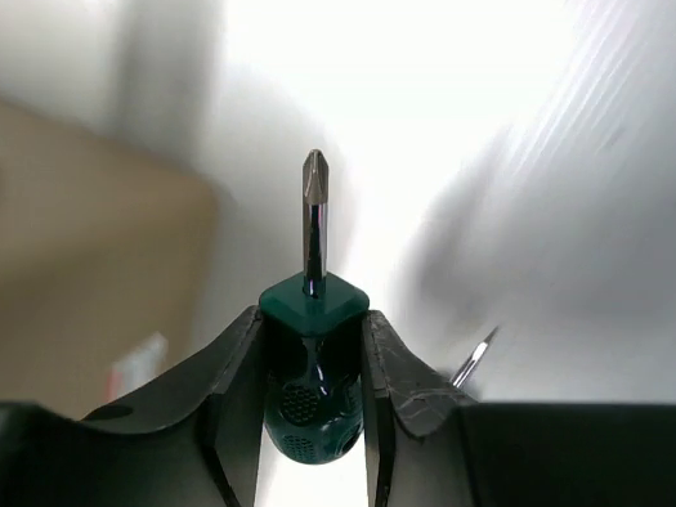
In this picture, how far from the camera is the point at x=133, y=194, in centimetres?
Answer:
21.9 cm.
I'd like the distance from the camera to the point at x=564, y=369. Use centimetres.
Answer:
23.4 cm.
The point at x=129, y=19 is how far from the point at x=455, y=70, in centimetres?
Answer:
16.5 cm.
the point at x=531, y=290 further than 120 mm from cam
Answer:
Yes.
